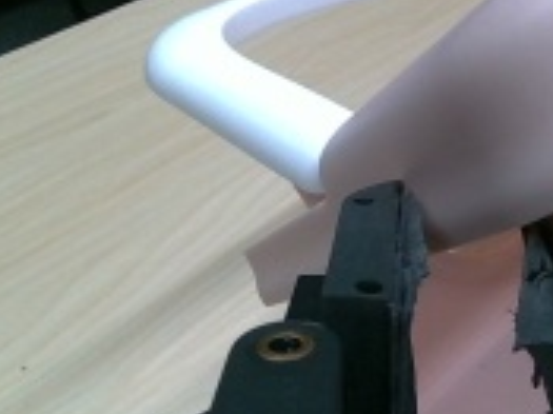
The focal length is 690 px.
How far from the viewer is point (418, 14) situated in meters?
0.535

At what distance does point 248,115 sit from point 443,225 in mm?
59

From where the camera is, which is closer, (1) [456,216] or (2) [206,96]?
(1) [456,216]

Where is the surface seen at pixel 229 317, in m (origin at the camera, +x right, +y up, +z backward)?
(-0.023, -0.057, -0.367)

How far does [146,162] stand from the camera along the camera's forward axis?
1.495ft

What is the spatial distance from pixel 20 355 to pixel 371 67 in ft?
0.950

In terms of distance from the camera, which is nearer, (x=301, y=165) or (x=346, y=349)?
(x=346, y=349)

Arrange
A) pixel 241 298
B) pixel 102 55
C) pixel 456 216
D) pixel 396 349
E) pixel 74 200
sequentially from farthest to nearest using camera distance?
pixel 102 55 > pixel 74 200 > pixel 241 298 > pixel 456 216 > pixel 396 349

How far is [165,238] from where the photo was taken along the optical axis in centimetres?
40.9

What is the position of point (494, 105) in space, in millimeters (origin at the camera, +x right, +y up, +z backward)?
(29, 13, -87)

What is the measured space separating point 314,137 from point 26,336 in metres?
0.283

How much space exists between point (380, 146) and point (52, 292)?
0.318 m

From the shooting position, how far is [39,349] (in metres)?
0.371

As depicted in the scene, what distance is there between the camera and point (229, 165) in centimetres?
44.3

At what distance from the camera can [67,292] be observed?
0.393 meters

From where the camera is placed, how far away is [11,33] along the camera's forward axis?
1.735 metres

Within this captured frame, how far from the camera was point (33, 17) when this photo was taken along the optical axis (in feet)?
5.823

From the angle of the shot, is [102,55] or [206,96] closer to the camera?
[206,96]

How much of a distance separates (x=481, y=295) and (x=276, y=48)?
0.271 m

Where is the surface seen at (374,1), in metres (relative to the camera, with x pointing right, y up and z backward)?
(0.081, 0.168, -0.555)

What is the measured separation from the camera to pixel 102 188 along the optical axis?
44.4cm

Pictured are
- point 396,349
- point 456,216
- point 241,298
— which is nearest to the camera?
point 396,349

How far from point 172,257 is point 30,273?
76 millimetres
